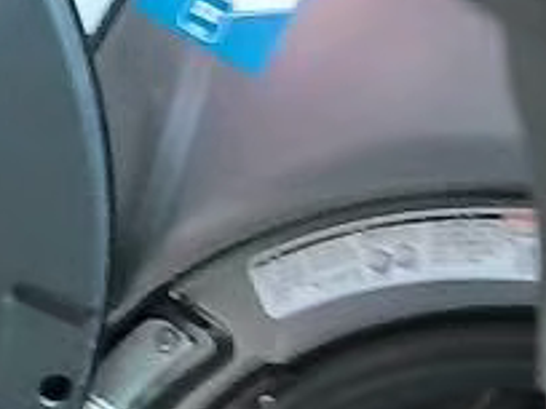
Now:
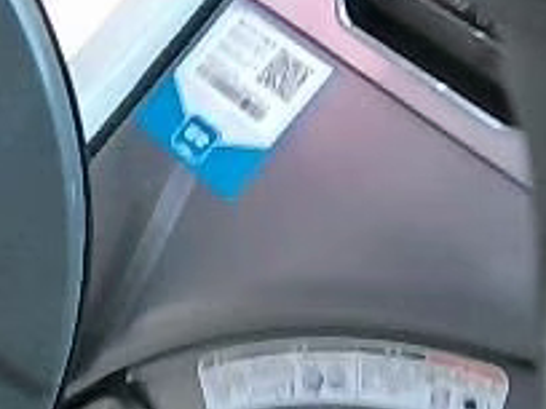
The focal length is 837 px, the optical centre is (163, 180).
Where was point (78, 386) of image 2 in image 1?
[122, 310]
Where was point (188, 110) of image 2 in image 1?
out of view
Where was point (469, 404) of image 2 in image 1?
out of view
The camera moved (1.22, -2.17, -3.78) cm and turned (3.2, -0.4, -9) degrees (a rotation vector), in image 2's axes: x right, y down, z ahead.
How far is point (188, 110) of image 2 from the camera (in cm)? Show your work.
In image 1: out of view, so can't triangulate
Depth: about 34.2 cm
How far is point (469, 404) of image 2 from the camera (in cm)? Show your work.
In image 1: out of view, so can't triangulate
Depth: about 30.4 cm
